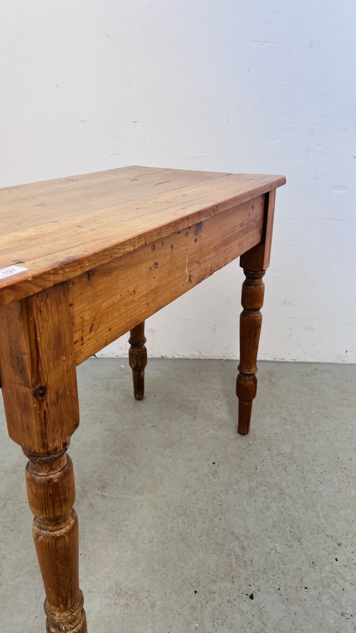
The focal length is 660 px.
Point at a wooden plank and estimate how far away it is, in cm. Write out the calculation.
Position in the image: (156, 275)
Edge pixels: (73, 326), (263, 209)
Apparent size = sqrt((263 - 73)^2 + (326 - 209)^2) = 223 px
Physical size: about 43.2 cm
Depth = focal length * physical size / apparent size = 660 * 43.2 / 223 = 127.9 cm
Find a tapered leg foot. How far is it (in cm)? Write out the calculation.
Position in the image: (249, 345)
Edge pixels: (242, 434), (254, 271)
Apparent size = sqrt((254 - 242)^2 + (434 - 271)^2) = 163 px
Physical size: about 48.4 cm
Depth = focal length * physical size / apparent size = 660 * 48.4 / 163 = 196.0 cm
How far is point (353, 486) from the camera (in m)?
1.822
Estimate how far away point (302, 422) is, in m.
2.133
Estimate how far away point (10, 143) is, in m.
2.390
